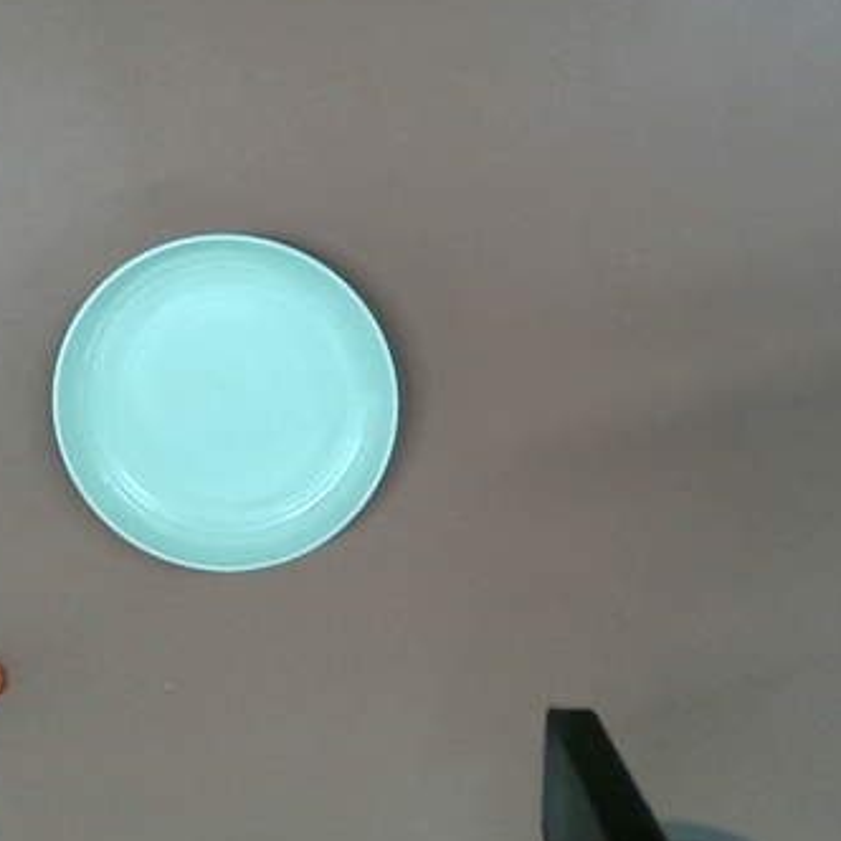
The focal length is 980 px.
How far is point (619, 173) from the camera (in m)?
0.567
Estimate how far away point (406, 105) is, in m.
0.560
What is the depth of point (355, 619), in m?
0.615
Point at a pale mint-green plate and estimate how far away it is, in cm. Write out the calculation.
Pixel: (226, 401)
Endpoints: (51, 402), (398, 402)
Apparent size = 398 - 51 = 347 px
Real size ~ 20.1 cm
Distance from the camera = focal length * real size / apparent size = 980 * 20.1 / 347 = 56.8 cm
